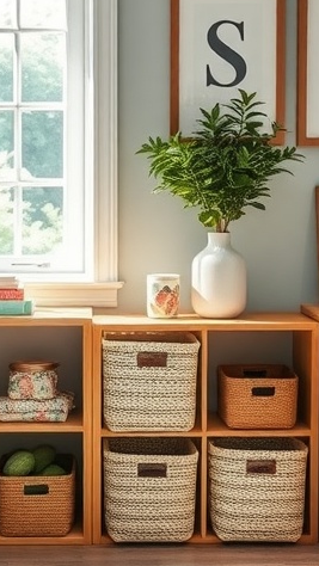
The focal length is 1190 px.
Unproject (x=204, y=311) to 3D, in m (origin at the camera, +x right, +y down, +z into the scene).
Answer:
(0.16, 0.10, 4.17)

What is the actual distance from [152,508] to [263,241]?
3.52 ft

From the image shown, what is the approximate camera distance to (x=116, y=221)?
436 cm

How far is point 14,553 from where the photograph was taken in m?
3.98

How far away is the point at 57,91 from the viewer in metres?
4.44

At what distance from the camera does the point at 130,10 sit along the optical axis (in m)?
4.34

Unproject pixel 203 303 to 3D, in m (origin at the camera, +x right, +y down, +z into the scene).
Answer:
(0.15, 0.07, 4.17)

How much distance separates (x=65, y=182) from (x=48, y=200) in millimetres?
93

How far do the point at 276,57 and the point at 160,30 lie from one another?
1.43ft

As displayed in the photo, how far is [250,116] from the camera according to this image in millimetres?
4299

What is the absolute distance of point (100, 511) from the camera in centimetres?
410

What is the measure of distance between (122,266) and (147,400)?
59 centimetres

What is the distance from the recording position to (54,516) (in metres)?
4.06

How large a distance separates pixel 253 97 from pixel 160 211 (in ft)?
1.77

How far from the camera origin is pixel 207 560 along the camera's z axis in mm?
3931

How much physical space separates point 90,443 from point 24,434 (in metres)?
0.45

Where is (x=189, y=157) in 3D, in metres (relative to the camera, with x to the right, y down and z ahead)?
(0.10, -0.43, 4.09)

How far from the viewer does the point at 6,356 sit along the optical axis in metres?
4.42
